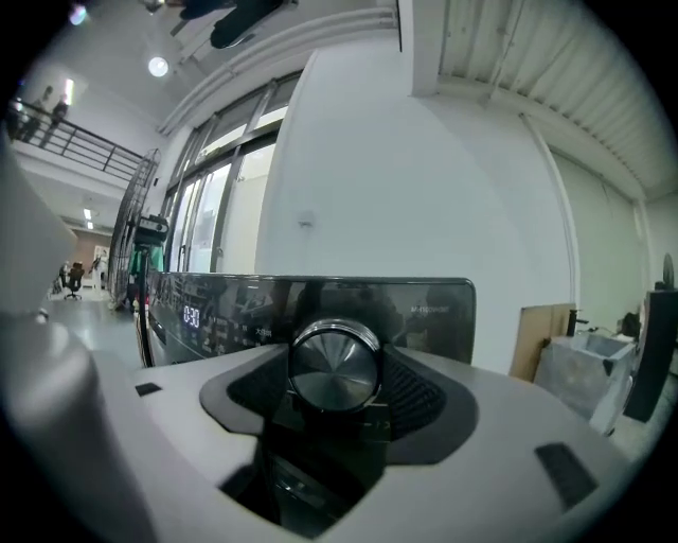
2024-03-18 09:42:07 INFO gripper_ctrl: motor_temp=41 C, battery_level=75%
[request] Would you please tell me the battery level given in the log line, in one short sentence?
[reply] The battery level is 75%.
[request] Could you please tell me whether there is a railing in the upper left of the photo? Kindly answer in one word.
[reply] Yes
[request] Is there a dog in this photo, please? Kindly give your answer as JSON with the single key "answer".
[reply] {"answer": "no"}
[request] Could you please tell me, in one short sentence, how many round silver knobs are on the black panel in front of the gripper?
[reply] There is one round silver knob on the panel.
[request] Depth of the surface at (201,230) minus depth of the dial at pixel (335,365) (centimetres)?
[reply] roughly 166.2cm
